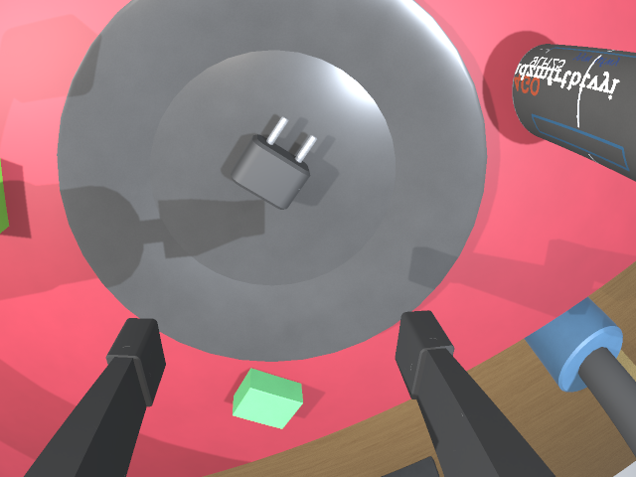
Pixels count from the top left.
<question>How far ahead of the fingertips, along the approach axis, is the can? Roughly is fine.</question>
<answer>40 mm</answer>
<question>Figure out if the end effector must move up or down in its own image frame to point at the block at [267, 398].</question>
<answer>Down</answer>
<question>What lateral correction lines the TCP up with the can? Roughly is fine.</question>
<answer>Right 153 mm</answer>
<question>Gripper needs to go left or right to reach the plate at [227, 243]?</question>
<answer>Left</answer>
